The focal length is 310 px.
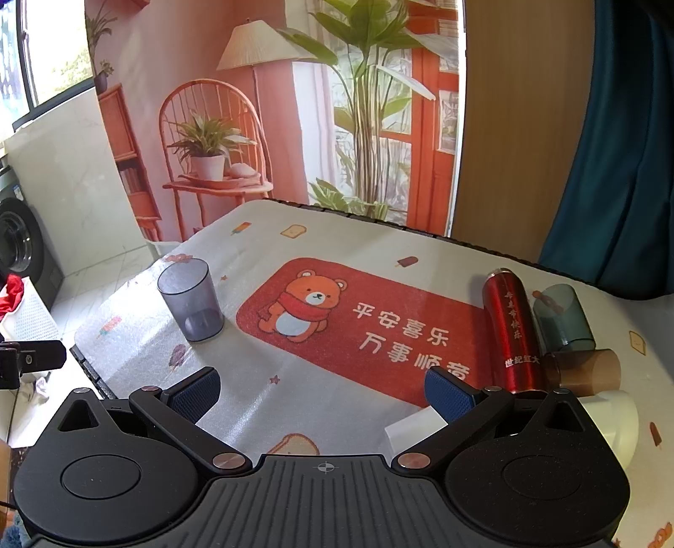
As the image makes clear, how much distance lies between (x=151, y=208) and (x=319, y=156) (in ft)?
2.518

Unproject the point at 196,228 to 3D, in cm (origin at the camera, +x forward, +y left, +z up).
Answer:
(109.3, 49.0, 24.8)

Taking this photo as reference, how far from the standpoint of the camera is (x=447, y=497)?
0.046 meters

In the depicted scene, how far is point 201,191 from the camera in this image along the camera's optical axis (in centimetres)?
96.8

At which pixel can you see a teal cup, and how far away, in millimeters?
(563, 318), 311 millimeters

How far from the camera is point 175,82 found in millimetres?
703

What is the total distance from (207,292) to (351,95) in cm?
56.5

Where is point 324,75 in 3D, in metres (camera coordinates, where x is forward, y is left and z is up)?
(0.606, 0.006, 0.513)

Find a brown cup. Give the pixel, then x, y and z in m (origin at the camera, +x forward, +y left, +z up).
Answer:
[584, 371], at (0.248, -0.279, -0.084)

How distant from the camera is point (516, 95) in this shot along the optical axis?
0.402 meters

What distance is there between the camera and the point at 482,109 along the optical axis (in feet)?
1.648

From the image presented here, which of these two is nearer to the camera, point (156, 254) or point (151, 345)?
point (151, 345)

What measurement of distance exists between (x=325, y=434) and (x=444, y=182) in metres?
0.637

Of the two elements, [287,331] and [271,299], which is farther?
[271,299]

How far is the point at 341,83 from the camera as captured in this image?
0.611 metres

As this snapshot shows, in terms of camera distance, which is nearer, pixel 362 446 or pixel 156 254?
pixel 362 446

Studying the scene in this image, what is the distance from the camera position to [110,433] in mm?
57

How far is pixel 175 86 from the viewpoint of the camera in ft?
2.336

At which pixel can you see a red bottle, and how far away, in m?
(512, 333), 0.304 m
